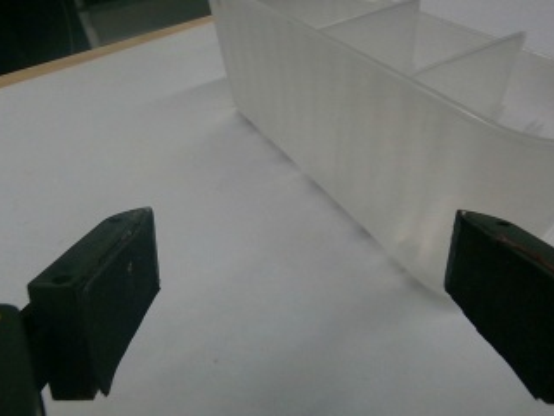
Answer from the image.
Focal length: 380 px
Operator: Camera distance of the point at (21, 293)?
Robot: Roughly 0.180 m
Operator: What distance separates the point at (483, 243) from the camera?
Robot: Roughly 0.086 m
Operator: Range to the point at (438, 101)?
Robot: Roughly 0.115 m
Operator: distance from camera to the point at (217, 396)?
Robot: Roughly 0.144 m
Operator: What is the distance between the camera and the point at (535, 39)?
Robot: Roughly 0.347 m
